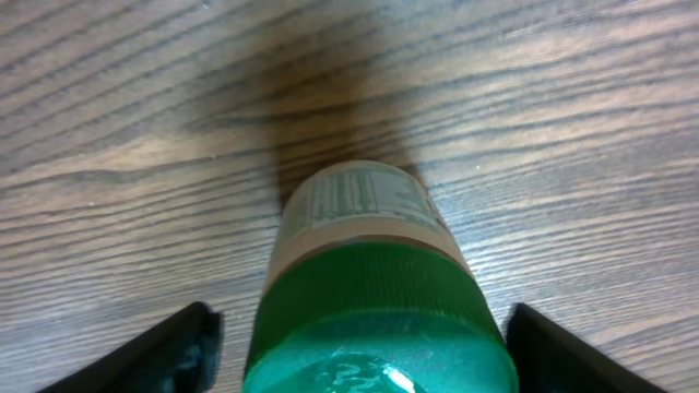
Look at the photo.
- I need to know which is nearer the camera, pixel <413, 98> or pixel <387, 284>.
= pixel <387, 284>
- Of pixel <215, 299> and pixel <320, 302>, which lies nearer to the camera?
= pixel <320, 302>
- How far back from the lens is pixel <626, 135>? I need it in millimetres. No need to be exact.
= 144
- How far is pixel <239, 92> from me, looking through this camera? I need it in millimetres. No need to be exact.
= 131
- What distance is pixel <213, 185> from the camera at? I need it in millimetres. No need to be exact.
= 147
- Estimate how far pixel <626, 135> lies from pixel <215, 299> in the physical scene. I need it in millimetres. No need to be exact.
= 197
